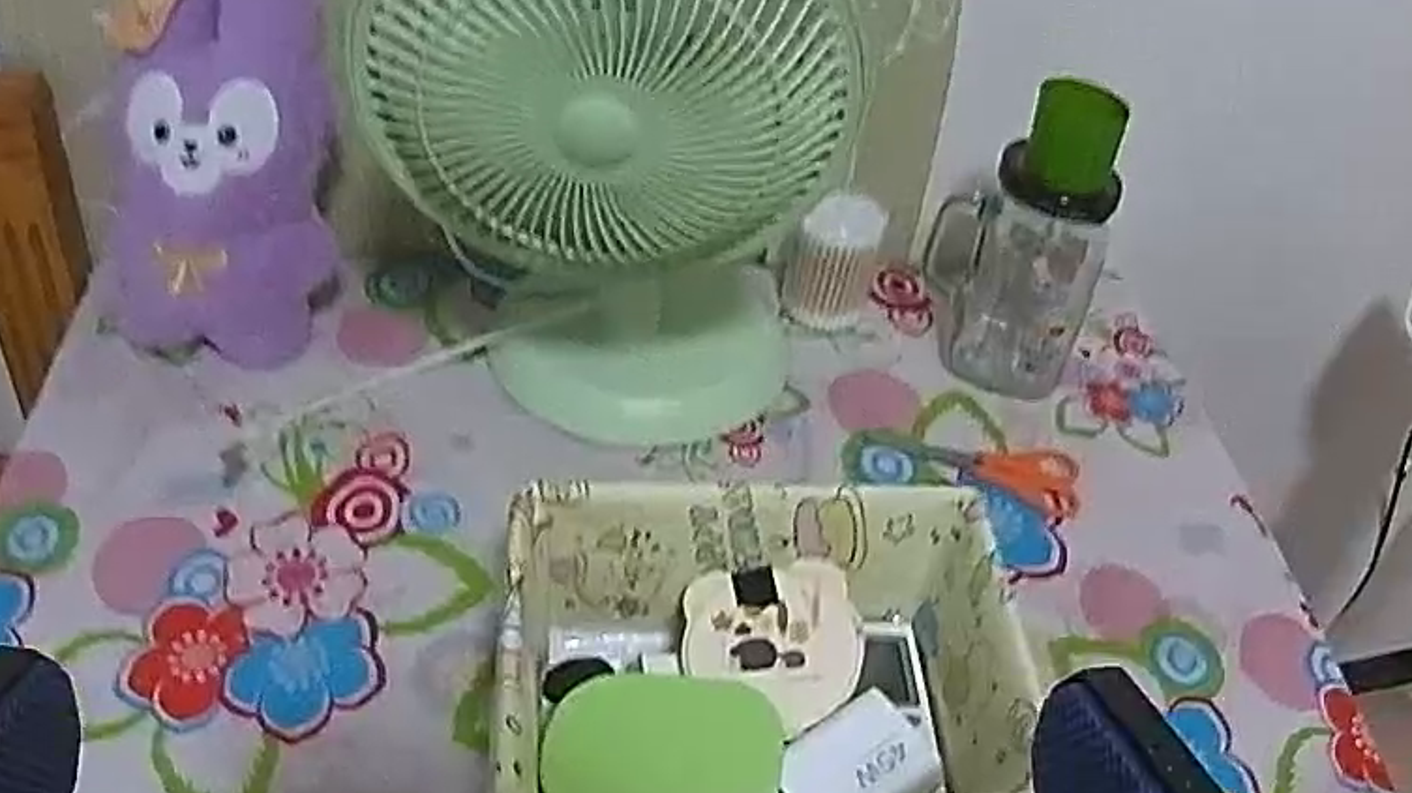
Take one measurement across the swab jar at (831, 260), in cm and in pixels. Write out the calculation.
Real size ≈ 8.8 cm
Opposite edges: (817, 331), (845, 191)
Size in the image = sqrt((845 - 817)^2 + (331 - 191)^2) = 143 px
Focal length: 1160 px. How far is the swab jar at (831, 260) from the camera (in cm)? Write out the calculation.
Distance from the camera = focal length * real size / size in the image = 1160 * 8.8 / 143 = 71.4 cm
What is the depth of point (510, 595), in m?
0.41
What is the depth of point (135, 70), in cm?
60.2
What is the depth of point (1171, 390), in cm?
65.7
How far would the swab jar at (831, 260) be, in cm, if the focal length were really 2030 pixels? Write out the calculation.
Distance from the camera = focal length * real size / size in the image = 2030 * 8.8 / 143 = 124.9 cm
